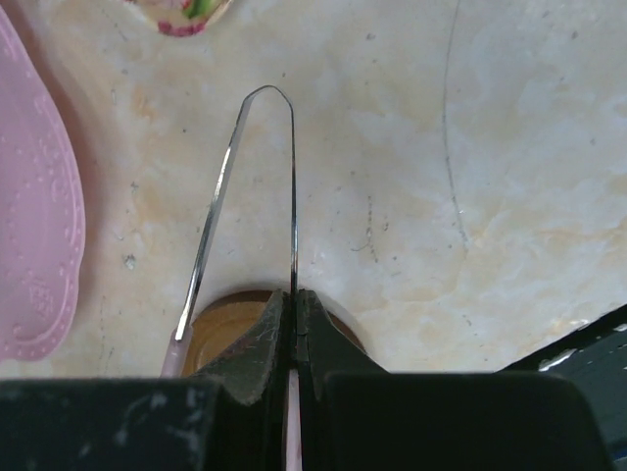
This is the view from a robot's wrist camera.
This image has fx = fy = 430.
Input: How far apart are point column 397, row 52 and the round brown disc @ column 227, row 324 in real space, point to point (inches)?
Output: 5.9 inches.
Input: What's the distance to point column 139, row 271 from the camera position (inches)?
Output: 9.0 inches.
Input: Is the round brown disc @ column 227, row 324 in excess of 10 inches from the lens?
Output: No.
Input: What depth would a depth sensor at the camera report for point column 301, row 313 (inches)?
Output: 4.6 inches.
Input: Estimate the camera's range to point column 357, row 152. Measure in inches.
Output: 7.1 inches.
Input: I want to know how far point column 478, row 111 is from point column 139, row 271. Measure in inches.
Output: 7.2 inches.
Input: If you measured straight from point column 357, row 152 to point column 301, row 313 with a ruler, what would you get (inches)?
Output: 3.5 inches.
